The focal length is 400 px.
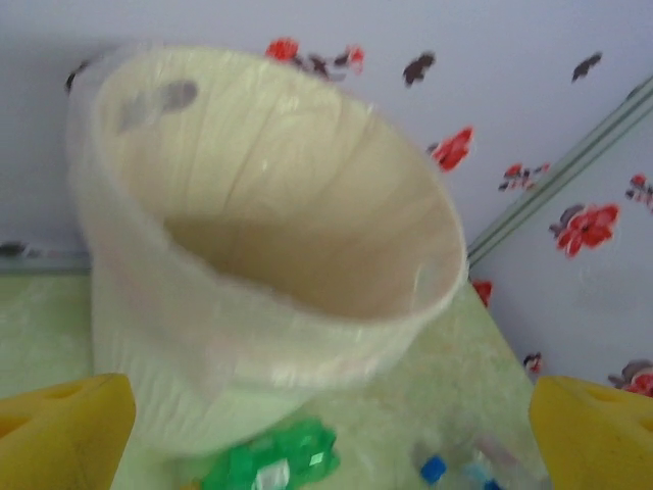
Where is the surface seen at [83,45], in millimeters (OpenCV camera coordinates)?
(-195, -159, 317)

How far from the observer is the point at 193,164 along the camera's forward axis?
0.384 m

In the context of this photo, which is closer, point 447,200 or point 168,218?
point 447,200

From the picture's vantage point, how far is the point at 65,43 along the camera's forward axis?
1.026 ft

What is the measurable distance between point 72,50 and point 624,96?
2.445 feet

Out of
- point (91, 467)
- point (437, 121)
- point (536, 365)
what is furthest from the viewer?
point (536, 365)

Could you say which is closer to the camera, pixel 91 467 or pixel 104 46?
pixel 91 467

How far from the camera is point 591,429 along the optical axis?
74 mm

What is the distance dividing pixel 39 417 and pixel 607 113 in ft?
2.653

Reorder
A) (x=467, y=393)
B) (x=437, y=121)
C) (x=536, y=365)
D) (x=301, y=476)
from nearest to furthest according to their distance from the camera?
(x=301, y=476) → (x=437, y=121) → (x=467, y=393) → (x=536, y=365)

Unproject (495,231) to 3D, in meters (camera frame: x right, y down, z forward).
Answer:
(0.348, -0.028, 0.824)

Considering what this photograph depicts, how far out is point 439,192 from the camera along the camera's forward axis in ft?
1.108

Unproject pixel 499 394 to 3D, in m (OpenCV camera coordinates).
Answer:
(0.283, 0.245, 0.652)

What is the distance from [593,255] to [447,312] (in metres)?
0.271

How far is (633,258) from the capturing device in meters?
0.647

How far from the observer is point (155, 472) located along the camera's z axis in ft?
1.219

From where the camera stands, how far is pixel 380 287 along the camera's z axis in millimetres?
362

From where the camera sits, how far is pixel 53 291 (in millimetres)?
432

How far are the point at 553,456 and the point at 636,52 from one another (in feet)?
2.233

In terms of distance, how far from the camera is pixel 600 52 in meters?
0.531

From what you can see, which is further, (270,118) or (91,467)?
(270,118)

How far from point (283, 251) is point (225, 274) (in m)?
0.088

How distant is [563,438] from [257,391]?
183 mm
